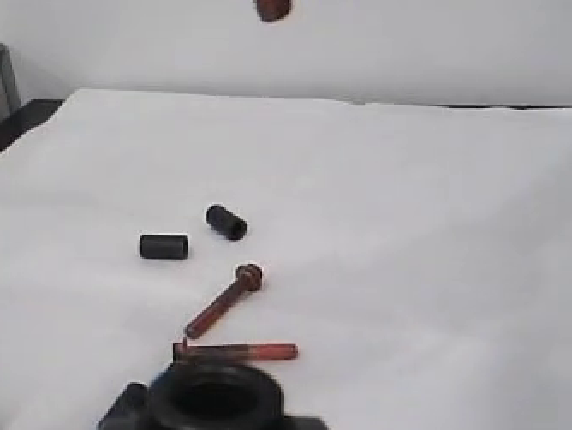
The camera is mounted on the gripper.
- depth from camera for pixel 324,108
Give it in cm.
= 86.2
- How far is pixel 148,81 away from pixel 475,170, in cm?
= 41.6
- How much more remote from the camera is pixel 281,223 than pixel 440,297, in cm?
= 10.2
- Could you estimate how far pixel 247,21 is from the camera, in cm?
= 89.9
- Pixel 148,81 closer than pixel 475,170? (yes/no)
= No.
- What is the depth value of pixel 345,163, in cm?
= 74.2
